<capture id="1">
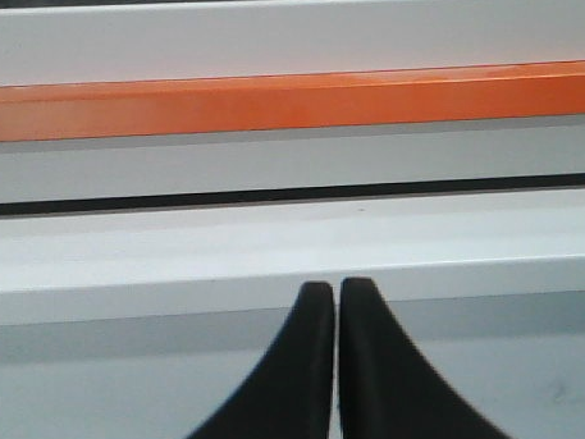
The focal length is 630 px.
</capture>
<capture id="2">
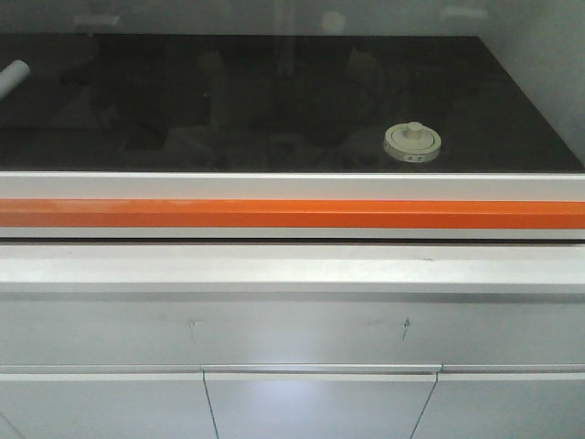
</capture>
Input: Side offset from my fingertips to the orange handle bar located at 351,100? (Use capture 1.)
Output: Right 0.5 inches.
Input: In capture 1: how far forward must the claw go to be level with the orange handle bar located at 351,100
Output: 7.5 inches.
